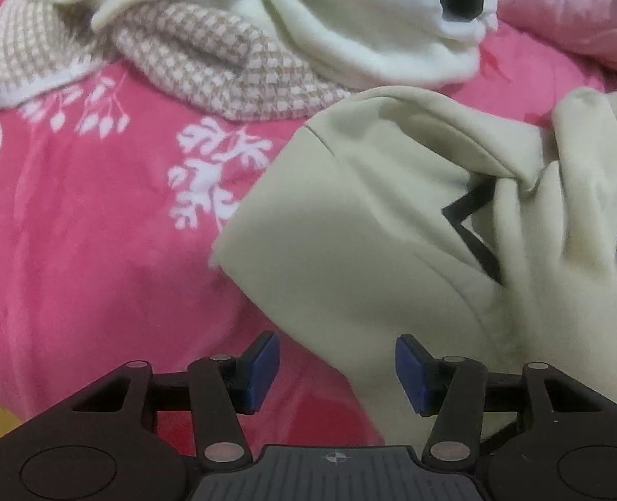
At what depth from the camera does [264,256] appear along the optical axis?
0.646ft

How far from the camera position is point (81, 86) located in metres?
0.26

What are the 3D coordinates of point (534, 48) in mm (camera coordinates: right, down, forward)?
(332, -308, 438)

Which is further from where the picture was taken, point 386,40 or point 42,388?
point 386,40

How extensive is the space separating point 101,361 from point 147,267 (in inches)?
2.52

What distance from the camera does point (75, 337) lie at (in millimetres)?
192

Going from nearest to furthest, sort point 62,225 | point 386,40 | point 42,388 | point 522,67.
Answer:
point 42,388
point 62,225
point 386,40
point 522,67

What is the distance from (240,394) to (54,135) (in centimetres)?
26.1

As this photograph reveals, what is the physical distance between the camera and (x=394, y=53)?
280 millimetres

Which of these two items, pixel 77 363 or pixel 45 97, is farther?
pixel 45 97

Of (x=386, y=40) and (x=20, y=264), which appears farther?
(x=386, y=40)

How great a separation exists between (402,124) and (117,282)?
213 millimetres

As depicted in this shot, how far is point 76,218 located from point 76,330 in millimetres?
74

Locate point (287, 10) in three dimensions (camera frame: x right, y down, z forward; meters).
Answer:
(-0.019, -0.182, 0.249)

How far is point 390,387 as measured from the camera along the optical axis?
19.1cm

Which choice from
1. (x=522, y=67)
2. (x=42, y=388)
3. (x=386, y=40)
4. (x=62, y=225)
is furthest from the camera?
(x=522, y=67)

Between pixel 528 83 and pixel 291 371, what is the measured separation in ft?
1.43

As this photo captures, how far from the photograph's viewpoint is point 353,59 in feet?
0.90

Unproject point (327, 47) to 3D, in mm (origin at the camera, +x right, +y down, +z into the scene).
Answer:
(12, -157, 265)

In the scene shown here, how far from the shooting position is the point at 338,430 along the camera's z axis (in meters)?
0.20

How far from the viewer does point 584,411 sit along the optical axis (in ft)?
0.22

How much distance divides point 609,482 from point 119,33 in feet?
1.20

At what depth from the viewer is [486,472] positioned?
5.2 centimetres
